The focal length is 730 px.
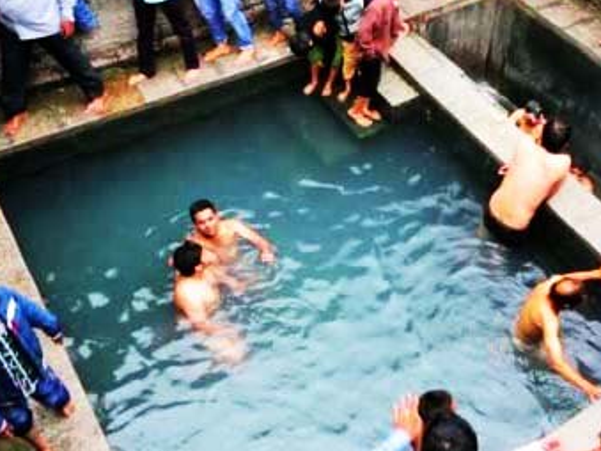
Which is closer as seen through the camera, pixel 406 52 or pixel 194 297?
pixel 194 297

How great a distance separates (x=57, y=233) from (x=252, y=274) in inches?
85.8

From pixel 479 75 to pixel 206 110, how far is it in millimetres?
4039

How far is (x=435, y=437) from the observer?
137 inches

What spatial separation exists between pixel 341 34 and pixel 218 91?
5.50 ft

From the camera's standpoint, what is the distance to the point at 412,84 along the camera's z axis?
8.68m

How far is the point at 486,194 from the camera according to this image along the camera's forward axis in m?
8.06

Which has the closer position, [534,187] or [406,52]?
[534,187]

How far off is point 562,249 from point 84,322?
4750mm

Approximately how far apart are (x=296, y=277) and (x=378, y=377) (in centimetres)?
134

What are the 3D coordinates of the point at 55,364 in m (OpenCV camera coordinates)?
(-1.99, 1.14, 6.11)

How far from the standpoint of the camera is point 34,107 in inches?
334

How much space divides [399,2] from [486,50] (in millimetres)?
1579

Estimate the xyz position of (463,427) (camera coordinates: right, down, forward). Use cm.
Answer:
(79, 97, 350)

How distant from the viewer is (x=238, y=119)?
8931mm

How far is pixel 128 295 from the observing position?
7.30 m

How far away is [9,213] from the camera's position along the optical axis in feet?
26.3

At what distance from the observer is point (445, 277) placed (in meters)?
7.38

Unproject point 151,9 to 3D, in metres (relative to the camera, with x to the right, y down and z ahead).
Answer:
(-1.66, -2.42, 8.24)

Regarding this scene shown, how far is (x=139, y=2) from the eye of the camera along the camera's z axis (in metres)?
8.16
